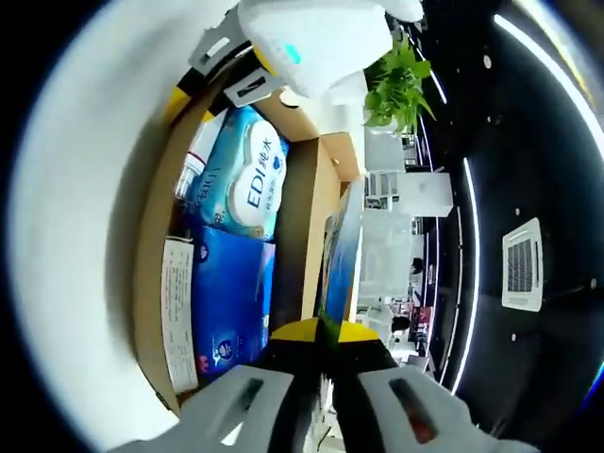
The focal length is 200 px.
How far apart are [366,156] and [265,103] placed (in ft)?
5.35

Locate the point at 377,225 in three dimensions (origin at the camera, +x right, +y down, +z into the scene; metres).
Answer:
(0.314, -0.024, 0.977)

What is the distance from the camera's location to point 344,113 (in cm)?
68.8

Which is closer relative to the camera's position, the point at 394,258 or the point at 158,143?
the point at 158,143

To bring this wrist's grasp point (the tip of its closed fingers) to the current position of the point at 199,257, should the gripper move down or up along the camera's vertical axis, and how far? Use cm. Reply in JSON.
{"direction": "up", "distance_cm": 3.4}

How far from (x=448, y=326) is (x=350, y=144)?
16.808 ft

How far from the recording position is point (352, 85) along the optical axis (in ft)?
1.60

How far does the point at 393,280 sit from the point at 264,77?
0.99m

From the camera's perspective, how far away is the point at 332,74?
76 millimetres

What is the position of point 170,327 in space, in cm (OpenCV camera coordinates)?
(-9.2, 6.2, 9.0)

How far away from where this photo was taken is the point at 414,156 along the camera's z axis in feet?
15.71

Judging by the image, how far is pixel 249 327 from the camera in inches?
6.67

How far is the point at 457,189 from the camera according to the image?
365.8 centimetres

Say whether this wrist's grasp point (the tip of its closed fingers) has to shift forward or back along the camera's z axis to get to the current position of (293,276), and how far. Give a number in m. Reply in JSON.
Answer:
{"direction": "forward", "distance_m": 0.089}

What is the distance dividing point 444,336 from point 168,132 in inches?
213.00

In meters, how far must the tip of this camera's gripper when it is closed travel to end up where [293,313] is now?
0.10

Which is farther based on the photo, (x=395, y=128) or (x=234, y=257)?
(x=395, y=128)

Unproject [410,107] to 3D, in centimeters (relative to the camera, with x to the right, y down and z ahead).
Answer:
(27.9, -36.3, 46.1)

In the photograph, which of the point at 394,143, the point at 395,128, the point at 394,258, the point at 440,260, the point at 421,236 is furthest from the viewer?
the point at 421,236

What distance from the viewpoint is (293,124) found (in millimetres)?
220

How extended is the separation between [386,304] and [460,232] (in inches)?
105.26

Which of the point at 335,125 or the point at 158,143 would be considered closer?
the point at 158,143

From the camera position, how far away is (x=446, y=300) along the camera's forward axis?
3.81m

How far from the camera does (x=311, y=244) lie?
232 mm

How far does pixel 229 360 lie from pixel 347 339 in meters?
0.13

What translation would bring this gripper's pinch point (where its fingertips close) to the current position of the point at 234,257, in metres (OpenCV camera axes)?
(-0.082, -0.031, 0.035)

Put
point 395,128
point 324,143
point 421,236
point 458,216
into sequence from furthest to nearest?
point 421,236, point 458,216, point 395,128, point 324,143
